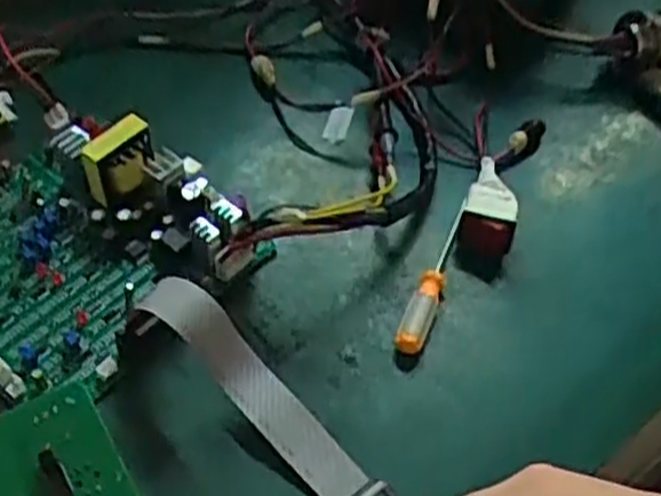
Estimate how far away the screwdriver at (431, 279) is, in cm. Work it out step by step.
Opposite edges: (466, 199), (404, 355)
Physical span across the line of sight ≈ 9.9 cm
Span in pixels = √((466 - 404)² + (355 - 199)²) = 168 px
Focal length ≈ 850 px
Distance = focal length × physical span / span in pixels = 850 × 9.9 / 168 = 50.1 cm
